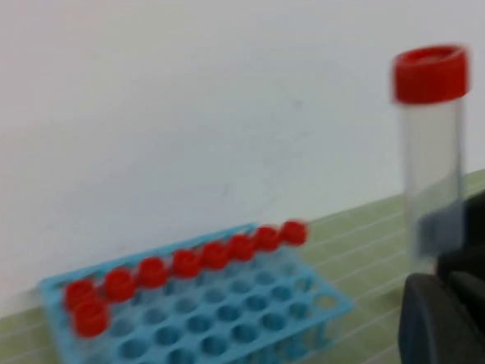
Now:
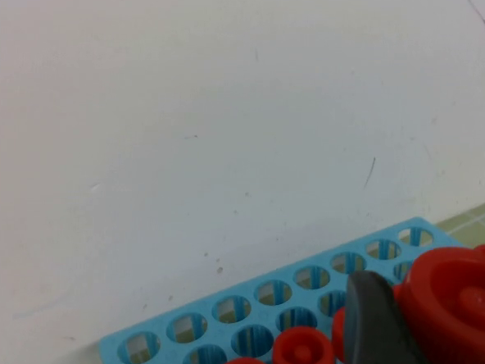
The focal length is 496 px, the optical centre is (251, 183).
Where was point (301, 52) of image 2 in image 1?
[177, 112]
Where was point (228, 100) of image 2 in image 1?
[131, 137]
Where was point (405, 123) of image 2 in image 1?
[247, 160]
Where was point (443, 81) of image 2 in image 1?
[271, 136]
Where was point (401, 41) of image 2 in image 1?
[242, 110]
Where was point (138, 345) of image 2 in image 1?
[62, 286]
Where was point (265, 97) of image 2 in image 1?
[154, 137]
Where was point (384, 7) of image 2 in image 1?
[229, 91]
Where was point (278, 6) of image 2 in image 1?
[163, 86]
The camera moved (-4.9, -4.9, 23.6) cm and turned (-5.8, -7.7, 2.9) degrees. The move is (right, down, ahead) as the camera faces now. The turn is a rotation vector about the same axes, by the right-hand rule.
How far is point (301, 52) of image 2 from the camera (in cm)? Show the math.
Same point in image 1: (177, 112)
Lens distortion: small
With the camera's turn undone = (177, 112) rotated by (5.8, 7.7, -2.9) degrees = (239, 63)
Shift in x = 239 - 301 = -62 px
Pixels from centre = 239 - 251 = -12 px
Depth = (focal length · move right - pixels from centre · move ahead) / shift = (496 · (-4.9) - (-12) · 23.6) / (-62) = (-2430.4 - (-283.2)) / (-62) = -2147.2 / (-62) = 34.6 cm
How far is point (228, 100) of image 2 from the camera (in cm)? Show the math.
Same point in image 1: (131, 137)
Lens distortion: small
With the camera's turn undone = (131, 137) rotated by (5.8, 7.7, -2.9) degrees = (195, 92)
Shift in x = 195 - 228 = -33 px
Pixels from centre = 195 - 251 = -56 px
Depth = (focal length · move right - pixels from centre · move ahead) / shift = (496 · (-4.9) - (-56) · 23.6) / (-33) = (-2430.4 - (-1321.6)) / (-33) = -1108.8 / (-33) = 33.6 cm
